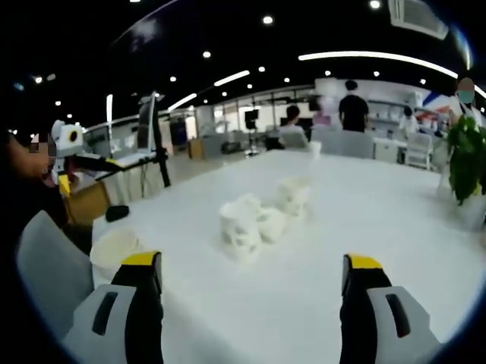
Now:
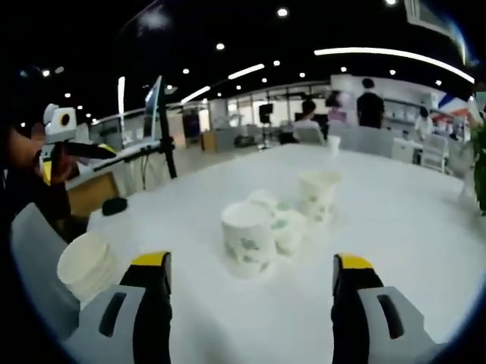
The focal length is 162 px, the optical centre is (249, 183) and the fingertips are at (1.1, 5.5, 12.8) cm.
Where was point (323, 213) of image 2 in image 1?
[299, 210]
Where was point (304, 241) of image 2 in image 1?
[284, 232]
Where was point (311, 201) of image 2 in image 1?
[288, 201]
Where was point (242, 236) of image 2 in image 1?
[236, 227]
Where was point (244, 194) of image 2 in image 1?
[234, 198]
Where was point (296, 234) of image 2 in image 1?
[277, 227]
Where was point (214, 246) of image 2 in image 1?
[213, 239]
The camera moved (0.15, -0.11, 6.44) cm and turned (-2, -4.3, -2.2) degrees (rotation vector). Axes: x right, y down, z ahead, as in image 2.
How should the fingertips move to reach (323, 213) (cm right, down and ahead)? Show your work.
In image 1: (299, 210)
Lens distortion: too large to triangulate
Depth ≈ 24.1 cm
Right of the camera ≈ 12.1 cm
Down from the camera ≈ 4.9 cm
Offset = (right, down, depth) − fingertips = (12.1, 4.9, 24.1) − (1.1, 5.5, 12.8) = (11.0, -0.6, 11.3) cm
Between the fingers? no
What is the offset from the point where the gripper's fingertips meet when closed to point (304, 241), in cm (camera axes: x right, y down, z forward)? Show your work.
In image 1: (284, 232)
Lens distortion: too large to triangulate
Depth ≈ 21.5 cm
Right of the camera ≈ 8.0 cm
Down from the camera ≈ 8.5 cm
Offset = (right, down, depth) − fingertips = (8.0, 8.5, 21.5) − (1.1, 5.5, 12.8) = (6.9, 3.0, 8.7) cm
Between the fingers? no
